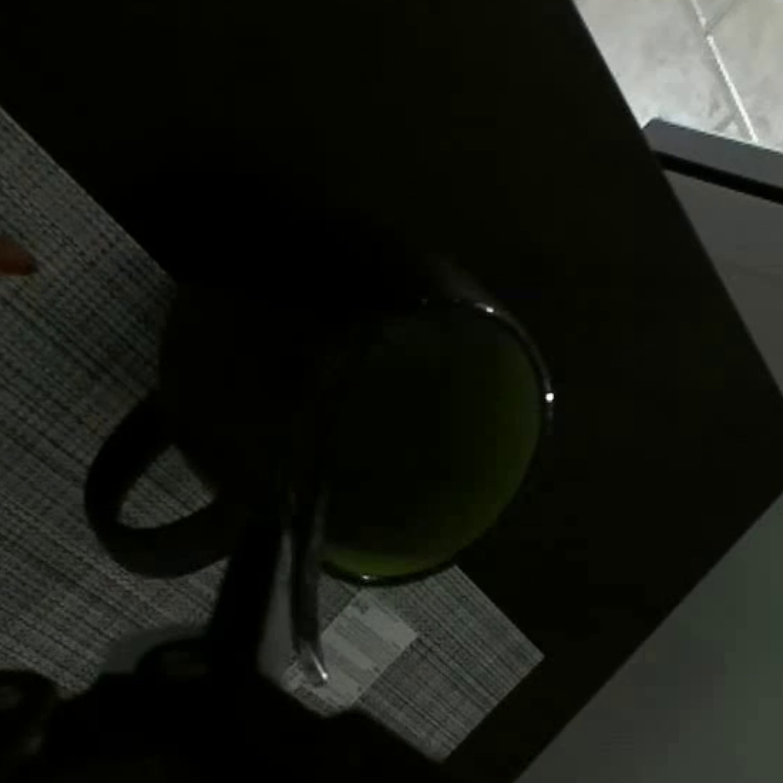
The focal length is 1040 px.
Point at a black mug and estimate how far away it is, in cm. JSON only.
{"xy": [350, 402], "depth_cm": 27.2}
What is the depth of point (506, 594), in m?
0.484
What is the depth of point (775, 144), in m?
1.471
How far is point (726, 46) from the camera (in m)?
1.361
